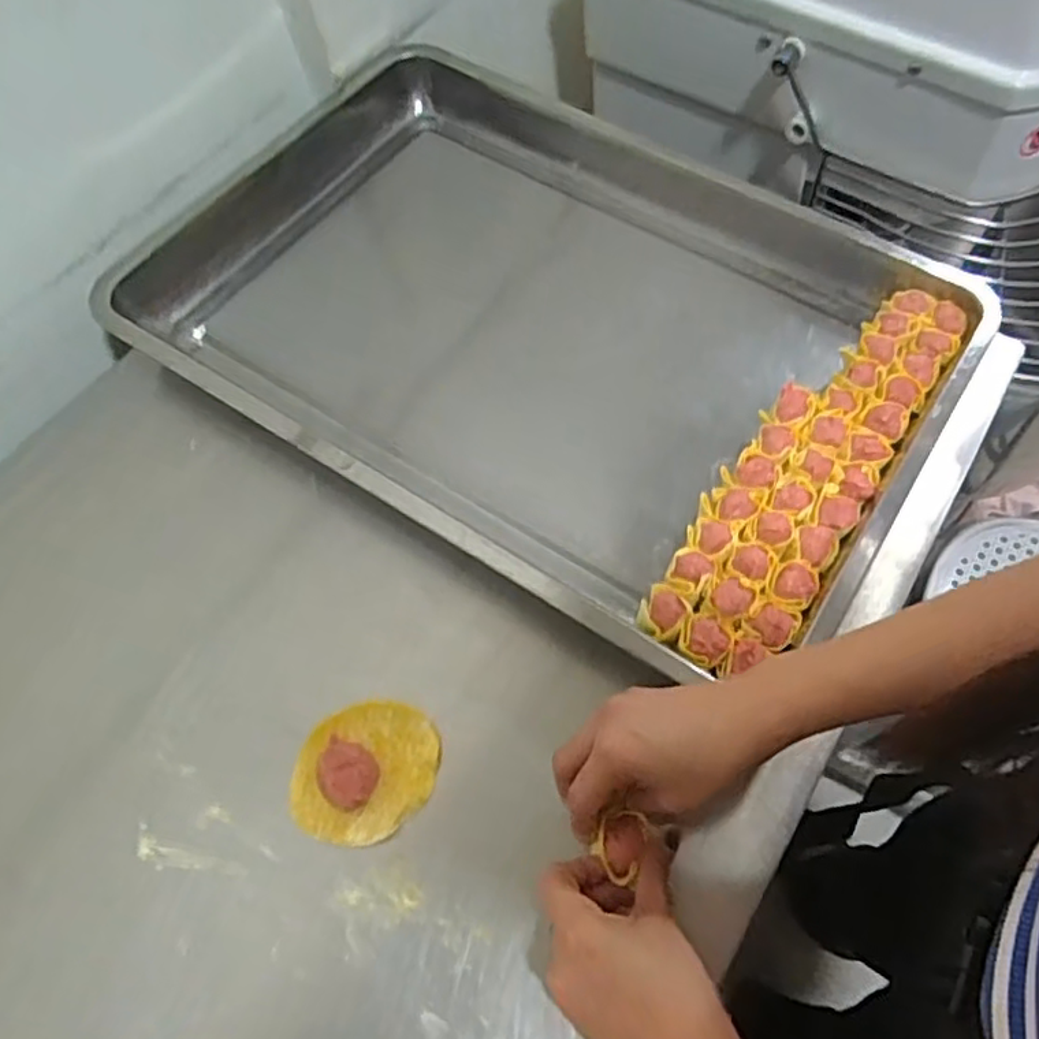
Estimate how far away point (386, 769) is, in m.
0.46
